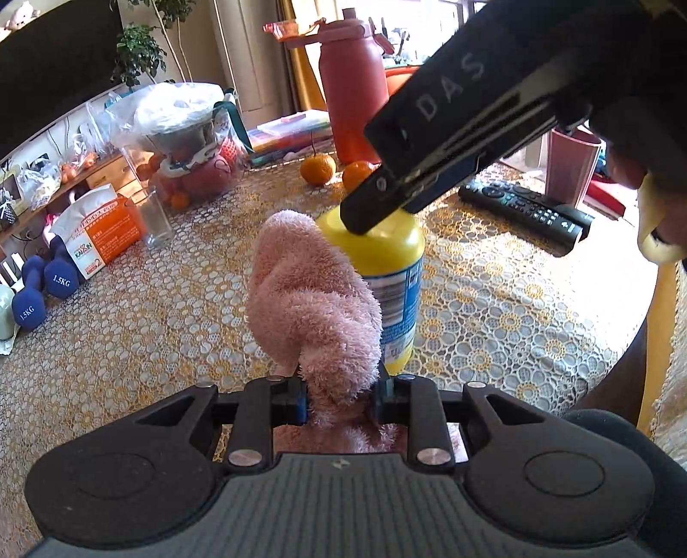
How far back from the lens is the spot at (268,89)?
Approx. 144.3 centimetres

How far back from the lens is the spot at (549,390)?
Approx. 18.6 centimetres

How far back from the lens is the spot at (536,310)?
Approx. 23.9 centimetres

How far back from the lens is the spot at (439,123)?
Approx. 6.7 centimetres

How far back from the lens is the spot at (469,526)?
Approx. 3.9 centimetres

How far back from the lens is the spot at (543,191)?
Approx. 37.5 centimetres

